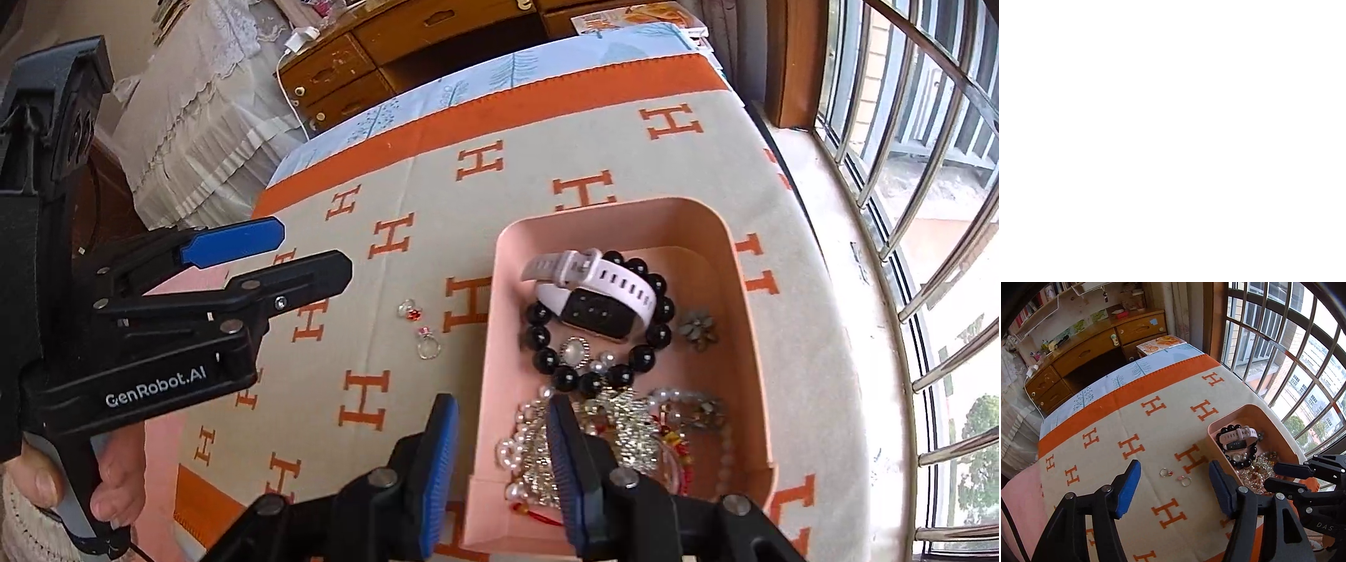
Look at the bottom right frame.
Q1. What is the true 3D distance from the worktop located at <1130, 422> to point <1242, 357>?
A1. 1309 mm

Q2. Range to the worktop located at <1130, 422>?
A2. 289 mm

Q3. Do you think point <1232, 503> or point <1158, 523> is closer to the camera?
A3. Point <1232, 503>

Q4. As seen in the photo, which lies farther from the camera: point <1125, 404> or point <1170, 461>?
A4. Point <1125, 404>

